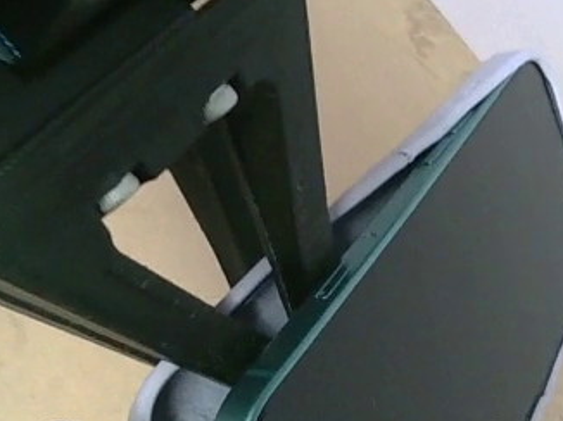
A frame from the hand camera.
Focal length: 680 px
Is the surface at (90, 106) at less than 15 centimeters from the camera? Return JSON.
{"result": true}
depth from camera for the surface at (365, 119)
Measure in cm. Return JSON.
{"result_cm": 49.5}
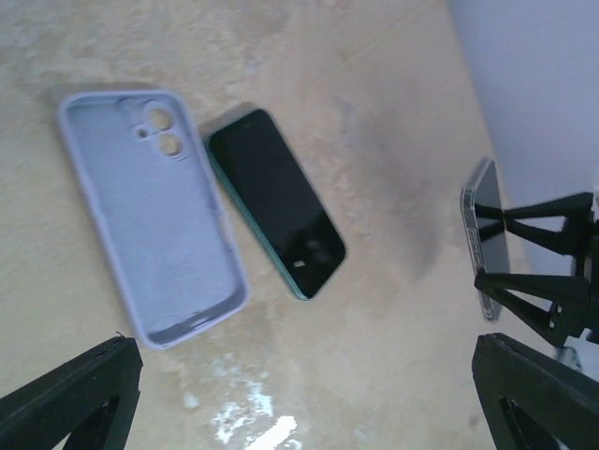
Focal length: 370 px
Is the surface at (479, 25) at less than 30 centimeters from the camera? Return JSON.
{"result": false}
depth from camera for the surface at (220, 301)
Measure in cm. Return JSON.
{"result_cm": 24.0}
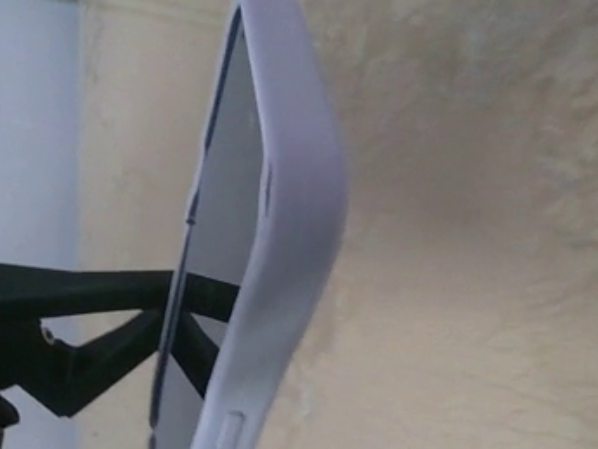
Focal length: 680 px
Is the surface at (304, 80) at less than 5.2 centimeters from the camera? Return JSON.
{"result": false}
depth from camera for the surface at (505, 231)
Measure in cm. Return JSON.
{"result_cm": 22.6}
